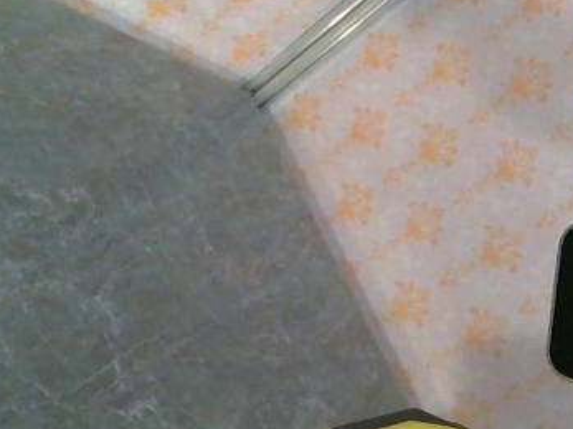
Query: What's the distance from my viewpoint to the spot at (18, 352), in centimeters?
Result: 34.9 cm.
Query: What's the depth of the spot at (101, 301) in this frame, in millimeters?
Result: 417 mm.
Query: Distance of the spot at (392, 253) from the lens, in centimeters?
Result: 76.4 cm.
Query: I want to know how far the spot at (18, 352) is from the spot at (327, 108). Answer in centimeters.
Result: 56.0 cm.
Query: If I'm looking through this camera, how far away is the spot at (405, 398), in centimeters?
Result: 67.1 cm.
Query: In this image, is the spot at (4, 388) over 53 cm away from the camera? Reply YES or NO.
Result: NO.
